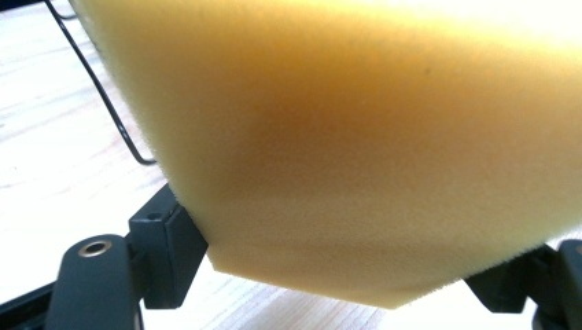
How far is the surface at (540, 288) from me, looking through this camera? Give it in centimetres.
I'd say 6.7 cm.

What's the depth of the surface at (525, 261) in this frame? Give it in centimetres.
Somewhere near 7.1 cm.

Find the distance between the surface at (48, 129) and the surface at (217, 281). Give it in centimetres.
It's about 18.2 cm.

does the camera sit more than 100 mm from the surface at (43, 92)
Yep.

